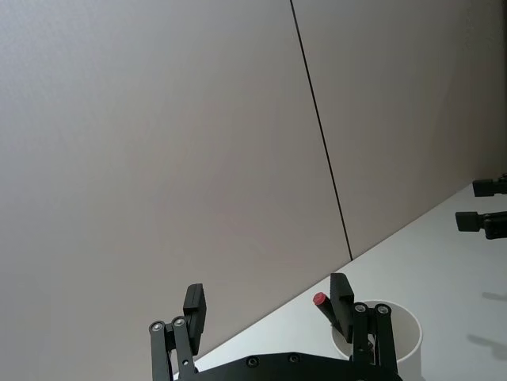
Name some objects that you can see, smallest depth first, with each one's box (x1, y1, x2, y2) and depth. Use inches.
1. white cup: [332, 301, 424, 381]; 12.8 in
2. black marker with red end: [313, 292, 339, 329]; 12.8 in

